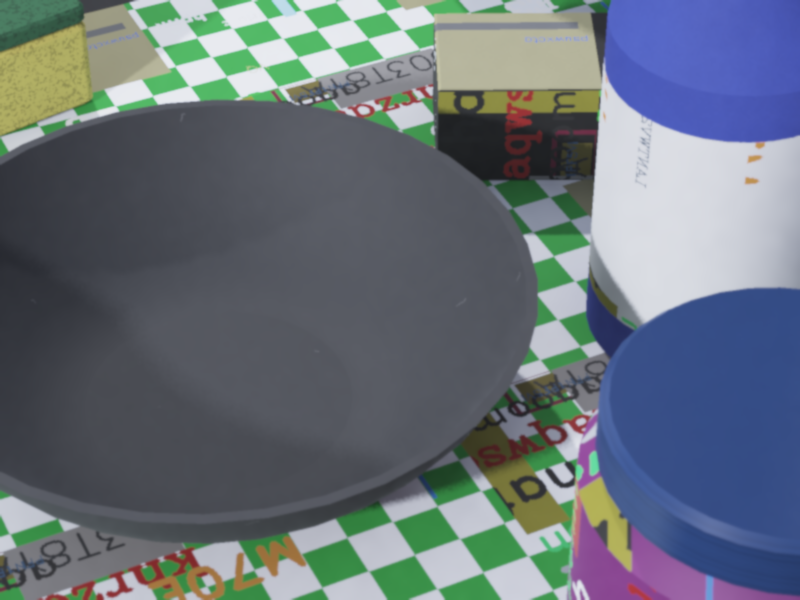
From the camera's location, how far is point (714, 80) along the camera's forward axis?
1.718 ft

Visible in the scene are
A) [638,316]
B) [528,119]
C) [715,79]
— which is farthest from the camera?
[528,119]

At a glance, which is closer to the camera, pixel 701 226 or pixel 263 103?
pixel 701 226

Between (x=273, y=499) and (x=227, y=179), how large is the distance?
0.110 m

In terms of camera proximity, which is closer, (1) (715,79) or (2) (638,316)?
(1) (715,79)

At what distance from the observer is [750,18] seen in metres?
0.521

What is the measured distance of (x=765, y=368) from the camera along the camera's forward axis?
436mm

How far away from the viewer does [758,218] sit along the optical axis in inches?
21.55

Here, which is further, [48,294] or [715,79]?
[48,294]

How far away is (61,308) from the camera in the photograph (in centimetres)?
59.6

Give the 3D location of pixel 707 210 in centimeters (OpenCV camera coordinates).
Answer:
(7.7, -2.2, 54.6)

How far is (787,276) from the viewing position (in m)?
0.565

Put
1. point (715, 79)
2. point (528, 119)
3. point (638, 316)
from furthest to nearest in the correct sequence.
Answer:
point (528, 119), point (638, 316), point (715, 79)

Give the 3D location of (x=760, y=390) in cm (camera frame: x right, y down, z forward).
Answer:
(7.1, 1.8, 43.1)

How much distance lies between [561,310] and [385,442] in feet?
0.257

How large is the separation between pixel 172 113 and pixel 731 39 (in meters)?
0.170

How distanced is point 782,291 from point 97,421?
0.199 m

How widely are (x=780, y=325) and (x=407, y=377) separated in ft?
0.501

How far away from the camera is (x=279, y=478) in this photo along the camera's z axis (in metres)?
0.554

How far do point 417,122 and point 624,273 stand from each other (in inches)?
5.06

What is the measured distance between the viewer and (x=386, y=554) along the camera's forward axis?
0.540 metres

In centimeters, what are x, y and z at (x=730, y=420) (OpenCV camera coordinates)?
(6.4, 2.3, 42.4)

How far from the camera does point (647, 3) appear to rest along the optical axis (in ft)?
1.756
